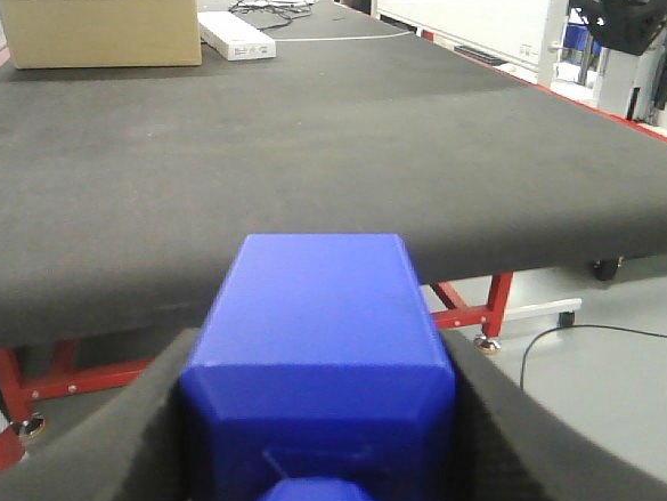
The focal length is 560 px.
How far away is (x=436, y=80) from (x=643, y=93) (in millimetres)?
922

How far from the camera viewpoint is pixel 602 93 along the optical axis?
1.959 meters

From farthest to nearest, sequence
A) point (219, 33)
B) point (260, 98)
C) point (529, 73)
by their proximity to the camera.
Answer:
point (219, 33), point (529, 73), point (260, 98)

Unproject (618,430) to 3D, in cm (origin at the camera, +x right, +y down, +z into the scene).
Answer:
(69.7, 44.0, 142.0)

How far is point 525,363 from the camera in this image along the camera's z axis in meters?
1.631

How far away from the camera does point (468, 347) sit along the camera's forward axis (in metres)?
0.111

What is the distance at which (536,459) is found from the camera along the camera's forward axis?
2.83 inches

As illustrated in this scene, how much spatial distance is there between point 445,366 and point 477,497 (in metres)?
0.019

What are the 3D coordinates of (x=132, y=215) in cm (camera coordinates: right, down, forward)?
(-25.6, -4.5, 71.6)

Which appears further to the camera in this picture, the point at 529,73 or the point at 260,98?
the point at 529,73

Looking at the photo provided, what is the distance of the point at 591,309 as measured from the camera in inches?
72.87

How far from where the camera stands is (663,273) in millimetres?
2044

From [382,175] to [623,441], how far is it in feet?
3.304

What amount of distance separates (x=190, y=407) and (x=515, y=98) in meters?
1.254

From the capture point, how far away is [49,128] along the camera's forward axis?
0.991m

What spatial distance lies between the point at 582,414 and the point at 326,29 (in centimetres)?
146.0

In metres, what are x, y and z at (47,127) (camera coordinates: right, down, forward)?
(-0.511, -0.220, 0.997)

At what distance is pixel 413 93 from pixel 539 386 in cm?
86.2

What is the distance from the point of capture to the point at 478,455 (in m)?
0.086

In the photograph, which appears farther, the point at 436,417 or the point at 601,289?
the point at 601,289

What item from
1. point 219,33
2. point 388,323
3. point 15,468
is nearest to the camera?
point 15,468

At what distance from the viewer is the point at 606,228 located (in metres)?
0.771

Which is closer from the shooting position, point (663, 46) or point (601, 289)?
point (663, 46)
